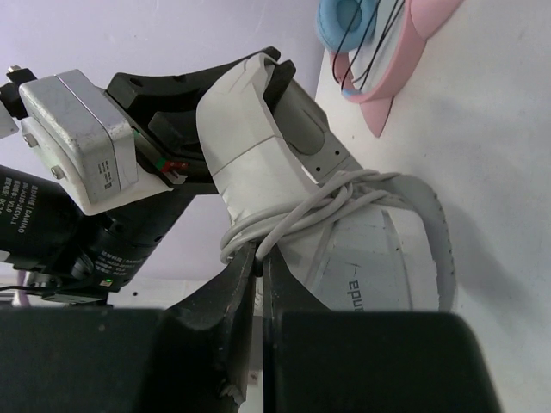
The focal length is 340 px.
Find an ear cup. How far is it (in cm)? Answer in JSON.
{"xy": [331, 21], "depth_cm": 42.8}
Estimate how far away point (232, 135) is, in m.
0.168
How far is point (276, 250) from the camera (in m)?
0.128
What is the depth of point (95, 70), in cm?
66.0
